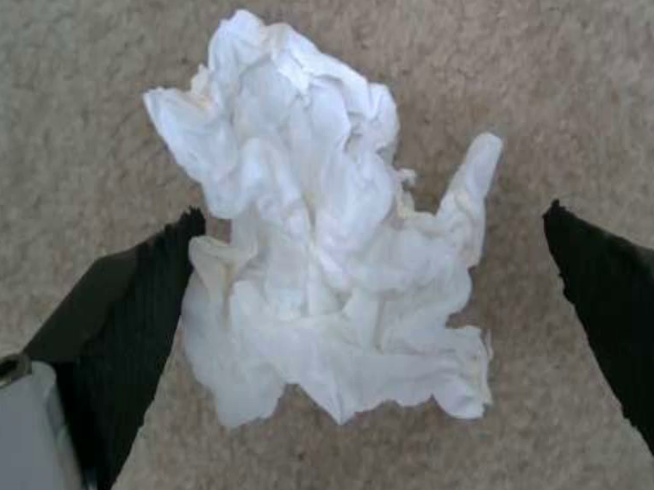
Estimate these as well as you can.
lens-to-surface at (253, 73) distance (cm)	11.3
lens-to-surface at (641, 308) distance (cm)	8.4
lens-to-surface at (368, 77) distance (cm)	13.9
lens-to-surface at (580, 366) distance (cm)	12.7
